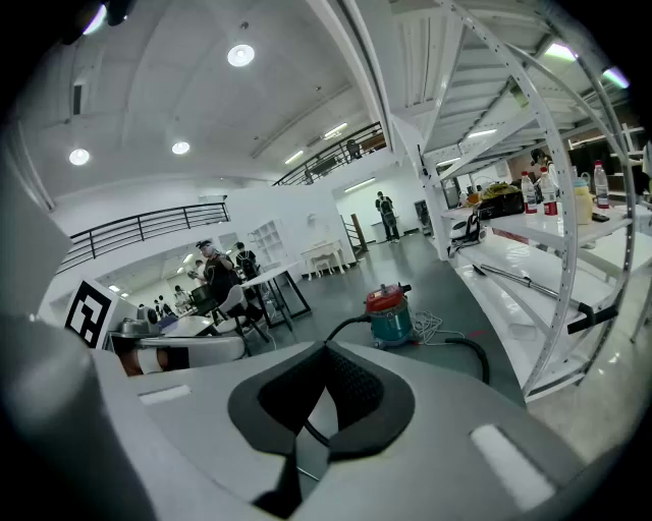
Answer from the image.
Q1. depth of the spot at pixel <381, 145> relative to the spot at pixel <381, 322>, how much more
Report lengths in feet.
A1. 9.6

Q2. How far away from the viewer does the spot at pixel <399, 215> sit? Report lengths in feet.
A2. 17.2

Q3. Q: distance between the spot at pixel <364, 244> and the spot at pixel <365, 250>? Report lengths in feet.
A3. 0.7

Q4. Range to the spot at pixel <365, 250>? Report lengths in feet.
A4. 16.4

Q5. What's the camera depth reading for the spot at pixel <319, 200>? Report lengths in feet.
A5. 12.1

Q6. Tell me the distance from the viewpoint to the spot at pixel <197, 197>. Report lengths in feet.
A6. 14.0

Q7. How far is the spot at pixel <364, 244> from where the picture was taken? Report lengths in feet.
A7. 16.4

